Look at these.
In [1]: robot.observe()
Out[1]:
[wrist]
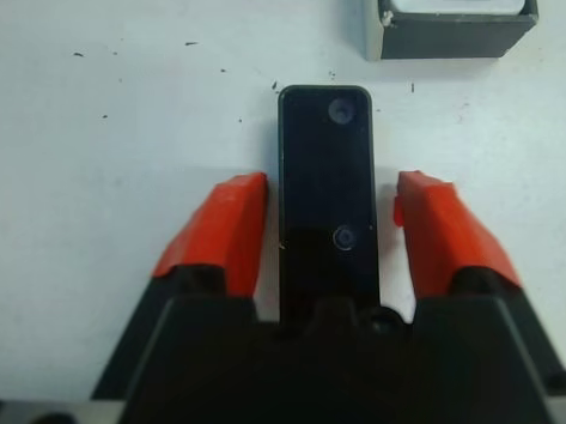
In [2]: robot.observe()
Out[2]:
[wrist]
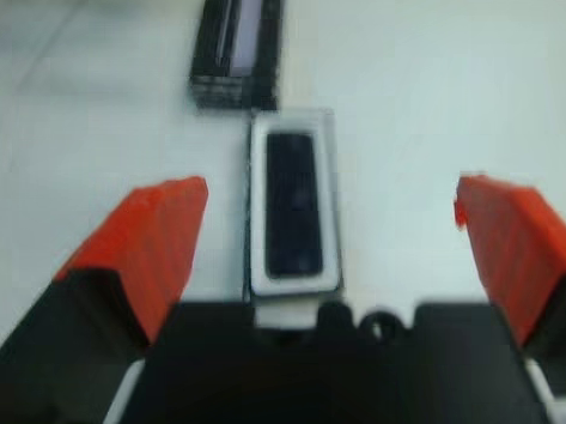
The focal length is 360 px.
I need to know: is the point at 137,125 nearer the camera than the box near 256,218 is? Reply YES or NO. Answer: NO
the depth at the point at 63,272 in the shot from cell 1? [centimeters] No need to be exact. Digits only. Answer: 12
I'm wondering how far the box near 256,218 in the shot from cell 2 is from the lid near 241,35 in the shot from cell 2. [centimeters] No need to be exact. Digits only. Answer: 12
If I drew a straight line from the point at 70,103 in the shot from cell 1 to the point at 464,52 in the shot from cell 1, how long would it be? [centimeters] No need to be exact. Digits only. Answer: 13
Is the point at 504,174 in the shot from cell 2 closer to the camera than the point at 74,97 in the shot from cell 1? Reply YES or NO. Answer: NO
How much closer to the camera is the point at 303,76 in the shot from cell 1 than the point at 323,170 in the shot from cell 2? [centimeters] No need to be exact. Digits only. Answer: 7
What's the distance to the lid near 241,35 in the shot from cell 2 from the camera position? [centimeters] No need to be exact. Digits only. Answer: 23
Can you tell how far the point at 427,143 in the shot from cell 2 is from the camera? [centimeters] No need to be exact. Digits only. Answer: 22
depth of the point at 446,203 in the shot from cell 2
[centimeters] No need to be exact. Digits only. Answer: 20
